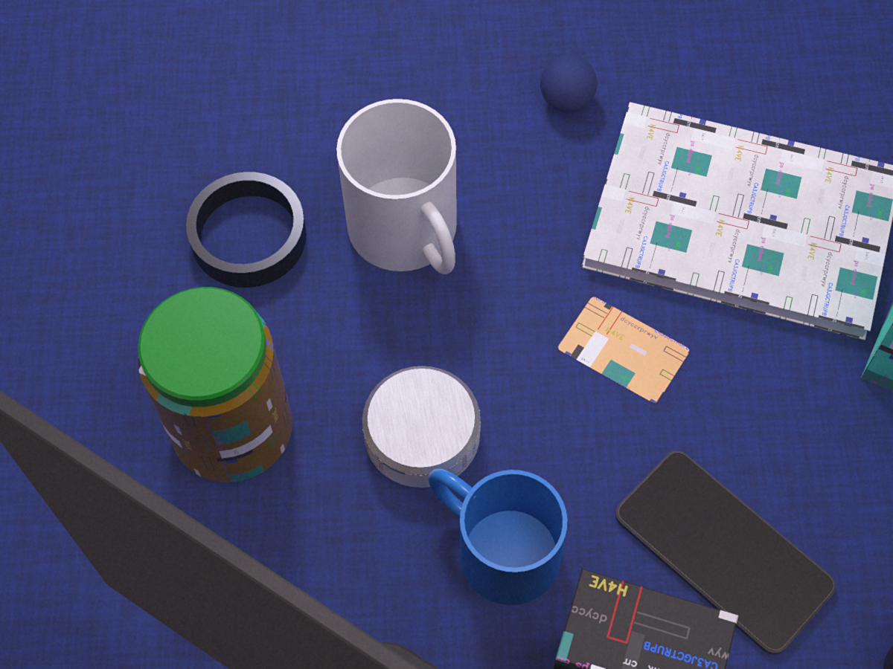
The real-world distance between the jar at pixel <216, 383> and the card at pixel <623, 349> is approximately 33 cm.
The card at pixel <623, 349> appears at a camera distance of 111 cm.
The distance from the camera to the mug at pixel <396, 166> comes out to 116 cm.
